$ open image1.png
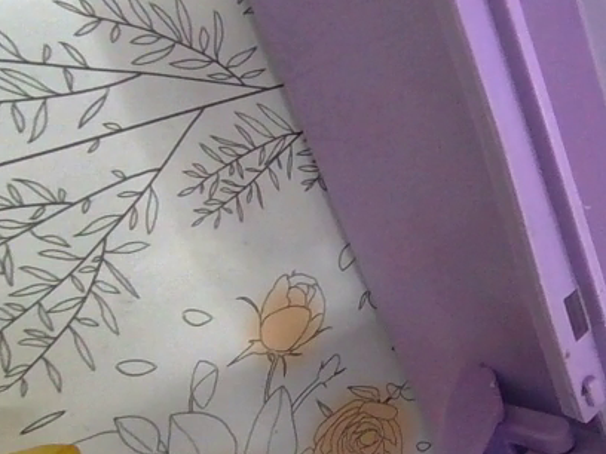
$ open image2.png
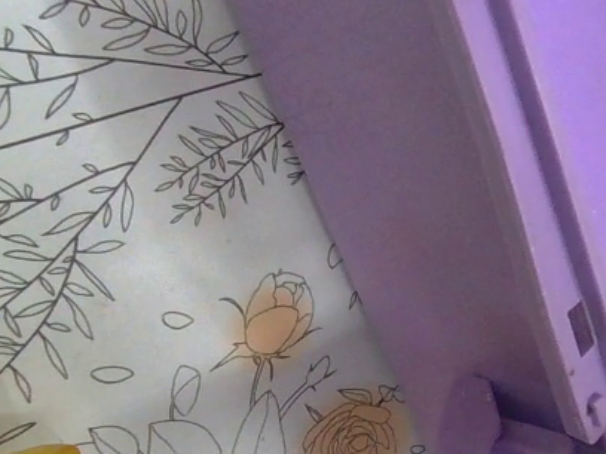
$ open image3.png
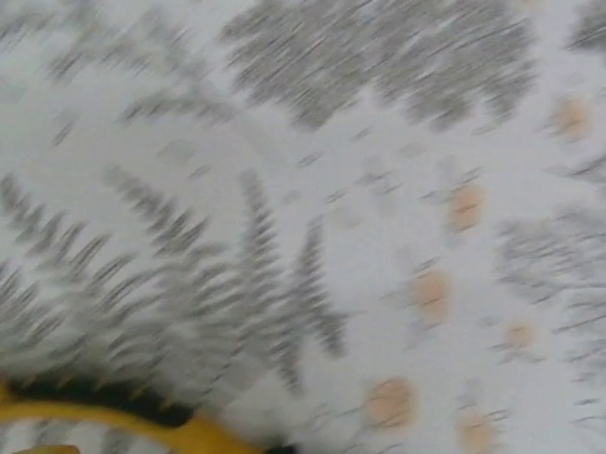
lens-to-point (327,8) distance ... 21.0 cm.
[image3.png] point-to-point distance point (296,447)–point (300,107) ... 11.6 cm.
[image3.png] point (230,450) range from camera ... 18.0 cm.
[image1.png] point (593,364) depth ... 7.8 cm.
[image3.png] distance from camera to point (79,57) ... 19.2 cm.
